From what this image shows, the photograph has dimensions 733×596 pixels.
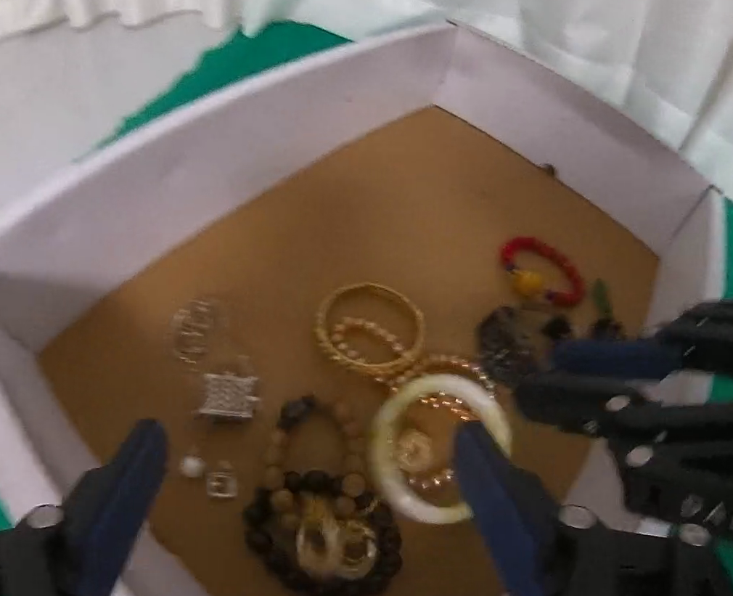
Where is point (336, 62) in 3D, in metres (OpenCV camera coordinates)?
(-0.017, -0.169, 0.289)

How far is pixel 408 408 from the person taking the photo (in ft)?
0.760

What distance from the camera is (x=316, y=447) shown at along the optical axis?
218 mm

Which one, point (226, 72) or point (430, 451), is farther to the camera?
point (226, 72)

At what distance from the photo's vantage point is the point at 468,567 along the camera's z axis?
0.634 feet

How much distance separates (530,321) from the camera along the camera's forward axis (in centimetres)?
28.0

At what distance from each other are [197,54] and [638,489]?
0.619 meters

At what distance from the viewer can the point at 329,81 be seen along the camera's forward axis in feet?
0.977

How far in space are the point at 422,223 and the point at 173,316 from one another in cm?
18.8

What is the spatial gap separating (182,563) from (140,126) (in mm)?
375

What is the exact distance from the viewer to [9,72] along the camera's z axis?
17.91 inches

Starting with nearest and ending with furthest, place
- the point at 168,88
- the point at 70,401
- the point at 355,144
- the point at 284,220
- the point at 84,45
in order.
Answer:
the point at 70,401, the point at 284,220, the point at 355,144, the point at 168,88, the point at 84,45

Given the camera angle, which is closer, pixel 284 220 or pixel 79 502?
pixel 79 502

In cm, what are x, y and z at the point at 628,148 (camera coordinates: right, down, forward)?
(24.1, -13.3, 33.8)

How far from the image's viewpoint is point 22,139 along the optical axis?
358 millimetres

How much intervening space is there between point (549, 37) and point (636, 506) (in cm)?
51.8

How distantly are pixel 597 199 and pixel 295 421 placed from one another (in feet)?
1.150

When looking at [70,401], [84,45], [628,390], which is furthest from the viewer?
[84,45]

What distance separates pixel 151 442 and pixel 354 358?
16.3 cm

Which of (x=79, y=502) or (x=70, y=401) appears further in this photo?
(x=70, y=401)

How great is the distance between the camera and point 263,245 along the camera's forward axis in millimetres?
290

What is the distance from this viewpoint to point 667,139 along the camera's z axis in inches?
17.78

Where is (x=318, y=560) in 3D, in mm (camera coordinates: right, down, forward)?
(-18, 120, 179)
